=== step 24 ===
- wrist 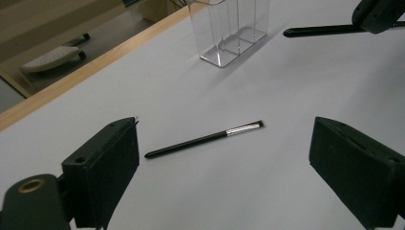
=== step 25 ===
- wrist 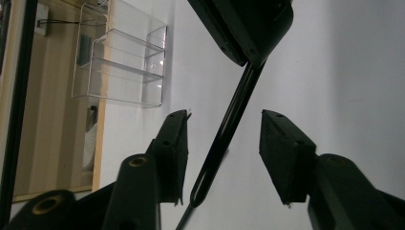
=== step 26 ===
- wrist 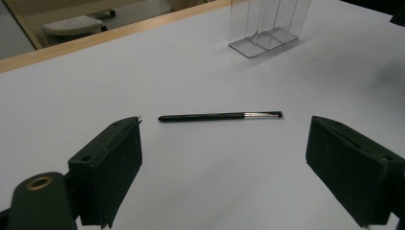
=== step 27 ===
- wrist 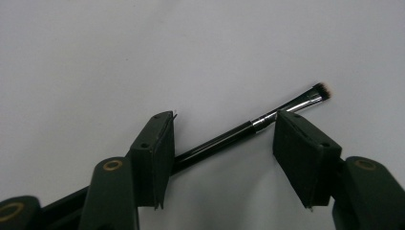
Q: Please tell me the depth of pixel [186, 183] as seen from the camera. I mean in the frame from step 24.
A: 22.1 centimeters
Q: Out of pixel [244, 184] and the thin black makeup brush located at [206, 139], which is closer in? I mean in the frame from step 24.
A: Pixel [244, 184]
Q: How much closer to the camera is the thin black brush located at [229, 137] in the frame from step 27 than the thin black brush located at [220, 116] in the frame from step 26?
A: 14.3 centimeters
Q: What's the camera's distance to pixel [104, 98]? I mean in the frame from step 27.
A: 11.7 centimeters
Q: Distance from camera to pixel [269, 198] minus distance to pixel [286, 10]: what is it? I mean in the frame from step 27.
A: -2.8 centimeters
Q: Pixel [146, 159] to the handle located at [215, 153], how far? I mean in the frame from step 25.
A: 3.7 centimeters
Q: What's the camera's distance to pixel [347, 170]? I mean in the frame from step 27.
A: 6.0 centimeters
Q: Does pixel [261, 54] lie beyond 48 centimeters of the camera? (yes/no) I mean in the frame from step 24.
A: No
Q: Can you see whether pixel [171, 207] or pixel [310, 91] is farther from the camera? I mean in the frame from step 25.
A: Pixel [171, 207]
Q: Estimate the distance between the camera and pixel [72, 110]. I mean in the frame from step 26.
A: 26.3 centimeters
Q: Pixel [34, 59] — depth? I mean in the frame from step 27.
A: 12.5 centimeters
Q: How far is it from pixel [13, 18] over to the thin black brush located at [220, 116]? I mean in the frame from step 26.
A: 132.7 centimeters
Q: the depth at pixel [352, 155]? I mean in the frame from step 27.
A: 10.5 centimeters
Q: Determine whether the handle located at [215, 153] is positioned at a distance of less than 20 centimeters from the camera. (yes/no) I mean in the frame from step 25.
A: Yes
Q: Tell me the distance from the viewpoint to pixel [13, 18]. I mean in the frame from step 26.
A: 102.5 centimeters
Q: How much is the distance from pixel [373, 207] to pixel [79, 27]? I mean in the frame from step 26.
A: 190.4 centimeters
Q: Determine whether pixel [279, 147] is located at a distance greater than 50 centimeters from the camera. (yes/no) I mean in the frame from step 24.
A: No
